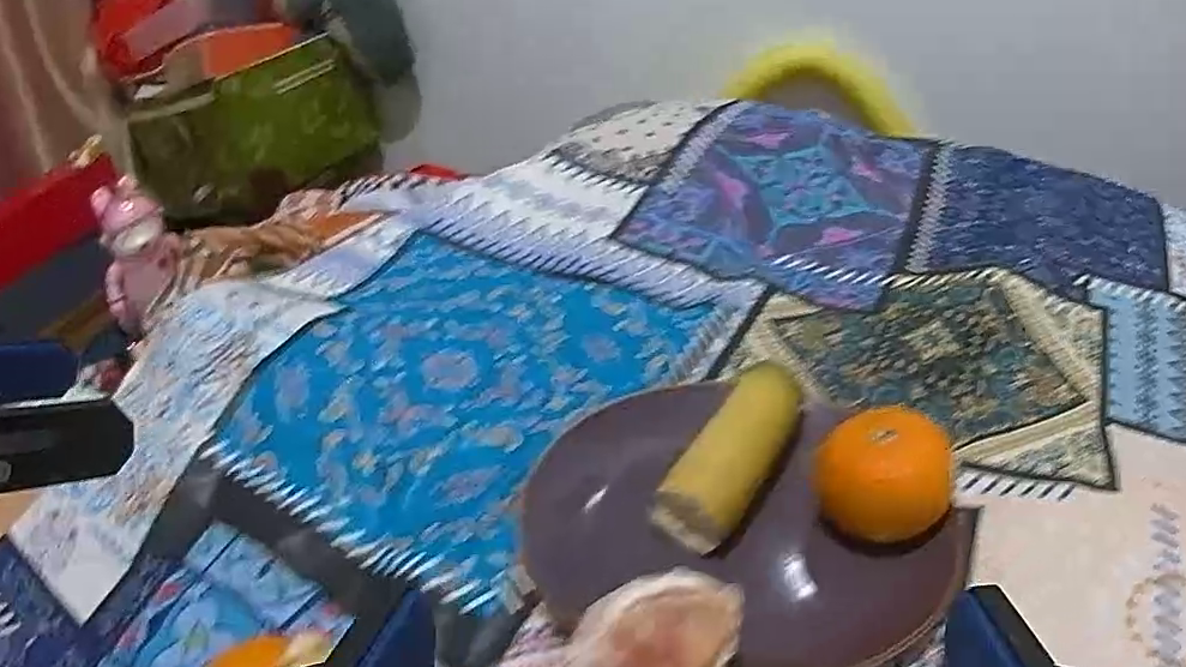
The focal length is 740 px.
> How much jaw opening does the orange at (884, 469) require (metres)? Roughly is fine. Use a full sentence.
The physical width of the orange at (884, 469) comes out to 0.06 metres.
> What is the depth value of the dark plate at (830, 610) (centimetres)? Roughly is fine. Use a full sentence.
The camera is separated from the dark plate at (830, 610) by 29 centimetres.
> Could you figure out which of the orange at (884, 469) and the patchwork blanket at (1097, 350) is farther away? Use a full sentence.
Of the orange at (884, 469) and the patchwork blanket at (1097, 350), the camera is farther from the patchwork blanket.
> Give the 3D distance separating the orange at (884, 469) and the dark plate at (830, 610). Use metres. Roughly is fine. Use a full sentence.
The real-world distance between the orange at (884, 469) and the dark plate at (830, 610) is approximately 0.06 metres.
